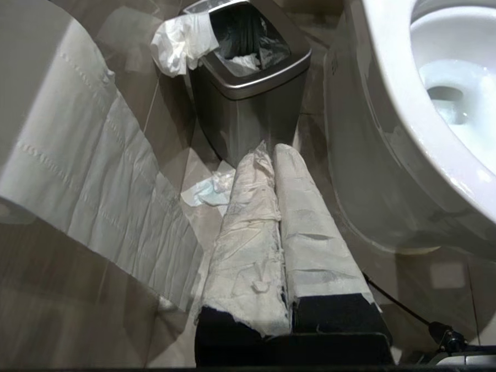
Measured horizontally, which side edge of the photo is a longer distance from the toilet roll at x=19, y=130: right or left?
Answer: right
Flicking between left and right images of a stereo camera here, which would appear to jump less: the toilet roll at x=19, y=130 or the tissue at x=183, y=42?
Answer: the tissue
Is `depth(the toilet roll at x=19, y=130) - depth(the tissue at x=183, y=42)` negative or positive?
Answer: negative
